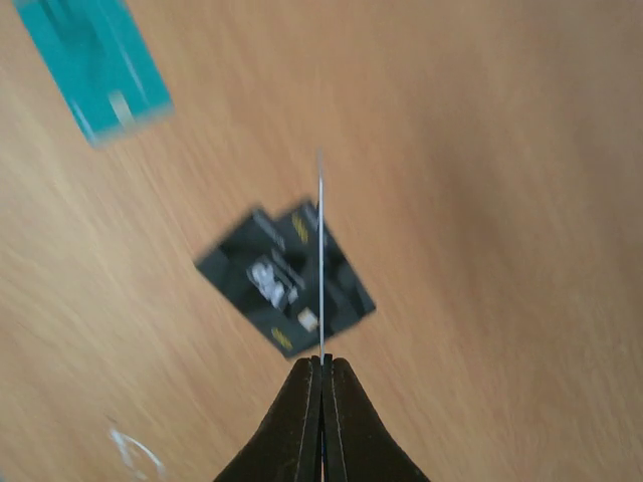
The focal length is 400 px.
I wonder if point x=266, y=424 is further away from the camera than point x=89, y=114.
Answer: nope
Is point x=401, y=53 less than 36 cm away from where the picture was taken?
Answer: yep
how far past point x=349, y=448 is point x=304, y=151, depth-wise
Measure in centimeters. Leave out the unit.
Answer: 17.7
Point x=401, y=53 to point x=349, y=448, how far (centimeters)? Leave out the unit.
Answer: 22.6
